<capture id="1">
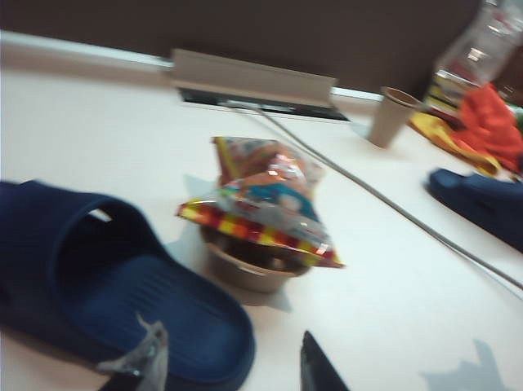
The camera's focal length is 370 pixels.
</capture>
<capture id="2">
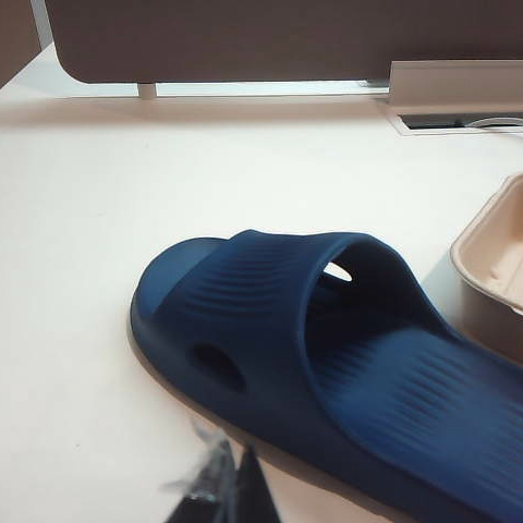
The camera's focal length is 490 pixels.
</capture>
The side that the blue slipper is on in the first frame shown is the left.
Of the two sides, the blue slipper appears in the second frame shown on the right.
